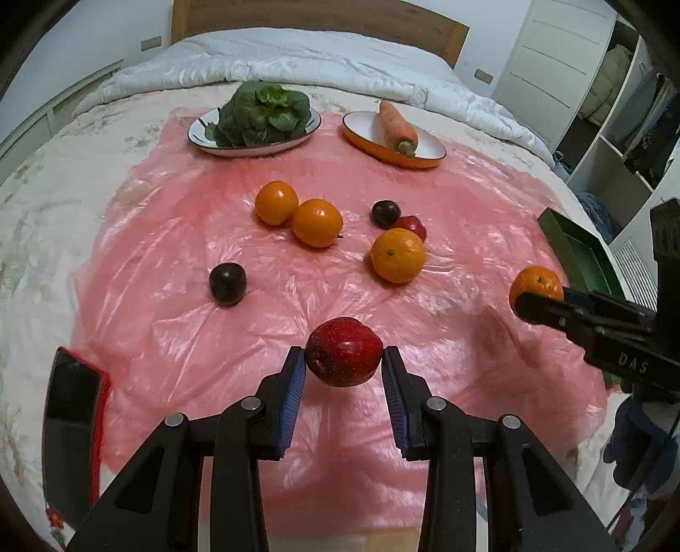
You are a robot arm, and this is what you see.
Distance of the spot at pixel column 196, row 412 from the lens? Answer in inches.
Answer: Around 5.0 inches
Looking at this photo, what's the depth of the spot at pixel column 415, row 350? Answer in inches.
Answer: Around 7.0 inches
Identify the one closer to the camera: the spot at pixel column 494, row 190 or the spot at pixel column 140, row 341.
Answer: The spot at pixel column 140, row 341
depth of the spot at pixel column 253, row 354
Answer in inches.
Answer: Around 6.1 inches
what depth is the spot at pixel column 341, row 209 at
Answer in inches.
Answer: Around 9.6 inches
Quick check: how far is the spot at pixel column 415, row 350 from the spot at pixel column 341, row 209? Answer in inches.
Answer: Around 5.8 inches
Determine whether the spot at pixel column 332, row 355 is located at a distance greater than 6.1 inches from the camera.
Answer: No
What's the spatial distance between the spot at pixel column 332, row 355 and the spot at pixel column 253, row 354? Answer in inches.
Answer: Around 2.9 inches
